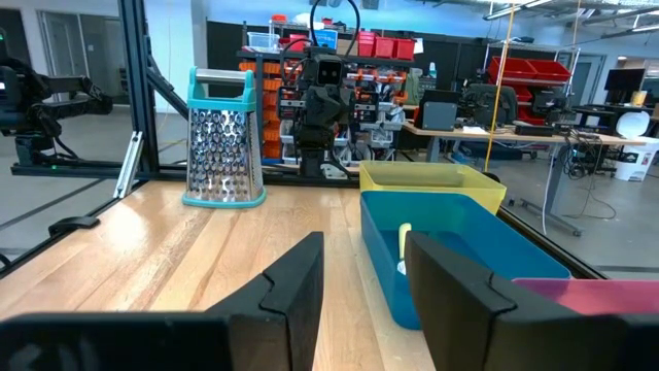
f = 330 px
[INFO] lens-to-pixel (373, 23) distance (inches): 178.2
[INFO] additional distance pixel (200, 211) beyond pixel (29, 316) (inches): 21.7
[INFO] distance between pixel (200, 211) and pixel (373, 23) (inches): 181.7
[INFO] excess range of pixel (535, 30) relative to pixel (91, 262) (inches): 169.5
[INFO] depth of pixel (129, 307) (inches): 13.6
[INFO] real distance pixel (91, 262) to pixel (29, 316) (inches): 18.6
[INFO] pixel (129, 307) → pixel (595, 24) length (inches): 244.1
